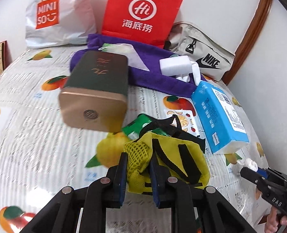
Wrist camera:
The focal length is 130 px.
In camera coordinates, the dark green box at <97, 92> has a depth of 12.5 centimeters.
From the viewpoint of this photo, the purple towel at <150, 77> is 24.6 centimeters away.
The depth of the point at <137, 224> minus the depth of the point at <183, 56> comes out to -19.0 centimeters.
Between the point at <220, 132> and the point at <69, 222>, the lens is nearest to the point at <69, 222>.
